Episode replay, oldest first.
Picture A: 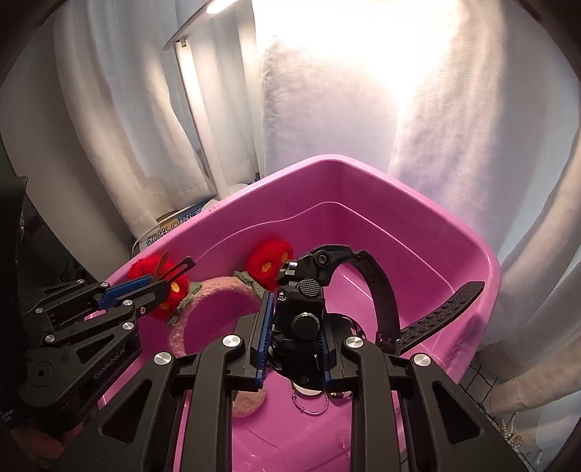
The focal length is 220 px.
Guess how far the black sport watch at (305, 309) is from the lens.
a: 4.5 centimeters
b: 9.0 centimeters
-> b: 9.0 centimeters
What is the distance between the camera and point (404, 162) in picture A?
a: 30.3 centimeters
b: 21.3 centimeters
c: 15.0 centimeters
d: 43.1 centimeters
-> b: 21.3 centimeters
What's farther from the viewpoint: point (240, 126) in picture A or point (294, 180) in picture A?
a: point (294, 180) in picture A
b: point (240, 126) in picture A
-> b: point (240, 126) in picture A
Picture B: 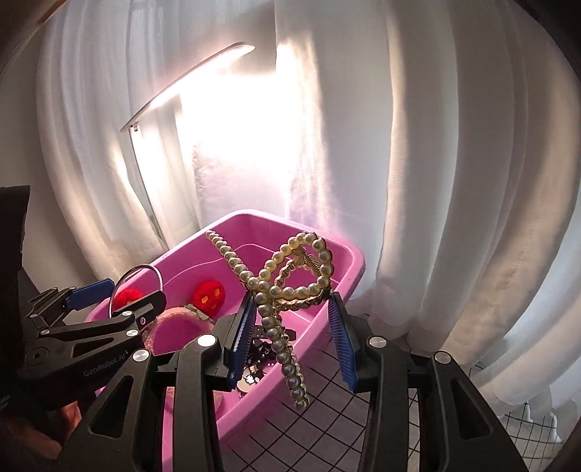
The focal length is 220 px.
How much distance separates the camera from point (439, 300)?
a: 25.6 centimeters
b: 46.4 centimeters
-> a: 25.6 centimeters
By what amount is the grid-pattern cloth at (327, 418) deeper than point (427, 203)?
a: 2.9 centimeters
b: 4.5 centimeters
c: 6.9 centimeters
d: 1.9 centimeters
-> c: 6.9 centimeters
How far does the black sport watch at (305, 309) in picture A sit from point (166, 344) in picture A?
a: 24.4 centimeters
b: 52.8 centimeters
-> a: 24.4 centimeters
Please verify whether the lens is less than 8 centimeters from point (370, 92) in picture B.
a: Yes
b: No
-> b: No
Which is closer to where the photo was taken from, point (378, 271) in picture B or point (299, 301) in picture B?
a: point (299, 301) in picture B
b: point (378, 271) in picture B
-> a: point (299, 301) in picture B
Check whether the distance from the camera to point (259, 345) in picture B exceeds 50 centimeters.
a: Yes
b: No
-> b: No
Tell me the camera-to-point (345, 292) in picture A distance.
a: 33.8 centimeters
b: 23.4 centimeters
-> a: 33.8 centimeters
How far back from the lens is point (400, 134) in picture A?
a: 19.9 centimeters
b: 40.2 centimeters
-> a: 19.9 centimeters
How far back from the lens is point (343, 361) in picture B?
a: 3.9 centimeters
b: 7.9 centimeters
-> b: 7.9 centimeters
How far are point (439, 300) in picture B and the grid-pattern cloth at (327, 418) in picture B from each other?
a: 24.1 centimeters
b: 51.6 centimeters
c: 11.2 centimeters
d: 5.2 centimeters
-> a: 24.1 centimeters
